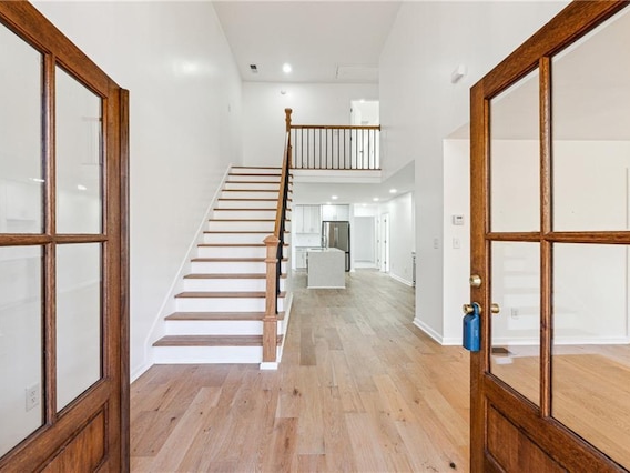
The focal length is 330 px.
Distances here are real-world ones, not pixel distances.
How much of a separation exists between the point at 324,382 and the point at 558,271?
205 cm

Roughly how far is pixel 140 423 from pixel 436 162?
3453 mm

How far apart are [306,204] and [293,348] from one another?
773cm

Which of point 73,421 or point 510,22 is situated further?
point 510,22

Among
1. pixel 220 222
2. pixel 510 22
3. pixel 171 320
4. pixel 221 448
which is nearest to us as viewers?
pixel 221 448

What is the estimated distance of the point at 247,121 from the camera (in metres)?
8.09

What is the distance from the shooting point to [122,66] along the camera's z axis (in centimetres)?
247

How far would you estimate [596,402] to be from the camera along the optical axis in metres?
1.06

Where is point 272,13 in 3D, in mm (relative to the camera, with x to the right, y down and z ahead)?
(-657, -3423, 5162)

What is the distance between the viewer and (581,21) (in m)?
0.80

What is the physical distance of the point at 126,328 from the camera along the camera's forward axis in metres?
1.27

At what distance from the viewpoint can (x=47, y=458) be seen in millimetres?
835

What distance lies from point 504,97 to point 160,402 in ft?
8.64

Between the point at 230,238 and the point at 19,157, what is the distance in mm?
3496

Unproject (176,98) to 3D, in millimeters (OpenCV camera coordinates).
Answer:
(-1472, -1472, 3581)

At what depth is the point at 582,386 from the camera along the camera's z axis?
111 cm

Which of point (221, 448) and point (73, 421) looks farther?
point (221, 448)

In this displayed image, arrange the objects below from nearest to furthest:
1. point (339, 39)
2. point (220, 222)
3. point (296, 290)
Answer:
point (220, 222)
point (339, 39)
point (296, 290)

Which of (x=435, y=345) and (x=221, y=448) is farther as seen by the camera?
(x=435, y=345)

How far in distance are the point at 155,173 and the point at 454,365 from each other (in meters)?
3.17

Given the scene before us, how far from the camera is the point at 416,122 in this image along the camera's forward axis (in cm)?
422

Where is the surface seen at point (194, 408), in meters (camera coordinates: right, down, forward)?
(-0.80, 1.13, 2.22)

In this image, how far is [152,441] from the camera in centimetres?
187
